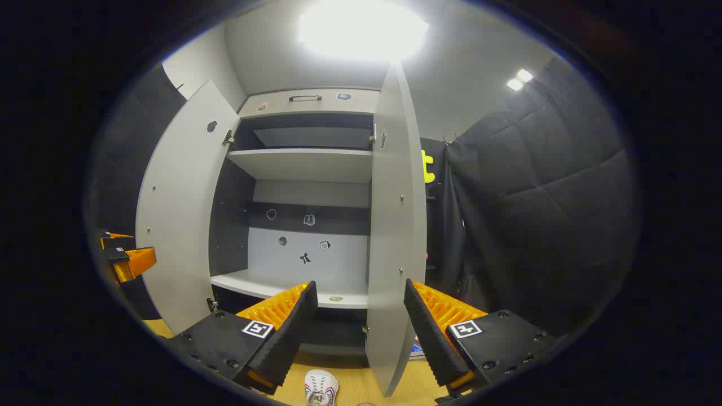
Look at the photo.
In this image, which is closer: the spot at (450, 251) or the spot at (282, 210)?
The spot at (282, 210)
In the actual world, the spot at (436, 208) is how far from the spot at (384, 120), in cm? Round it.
Approx. 92 centimetres
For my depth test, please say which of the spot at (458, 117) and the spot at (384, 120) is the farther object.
The spot at (458, 117)
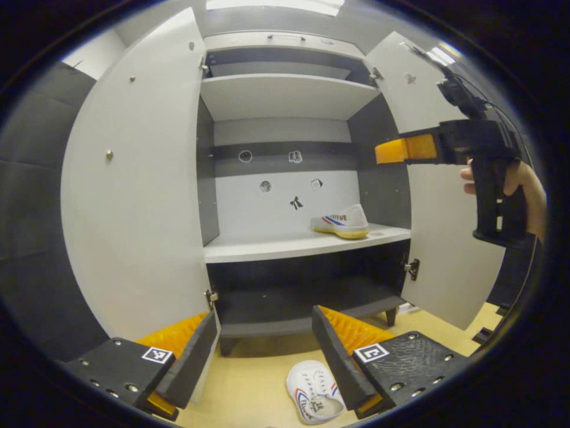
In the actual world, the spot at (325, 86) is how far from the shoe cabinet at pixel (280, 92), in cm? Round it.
Approx. 13 centimetres
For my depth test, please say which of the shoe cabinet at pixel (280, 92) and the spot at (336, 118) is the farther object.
The spot at (336, 118)
